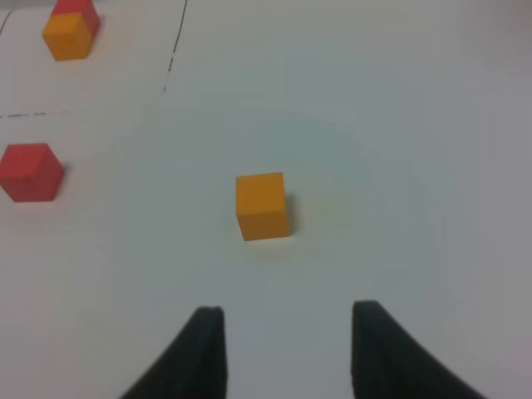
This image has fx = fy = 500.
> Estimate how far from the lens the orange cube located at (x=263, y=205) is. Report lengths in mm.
391 mm
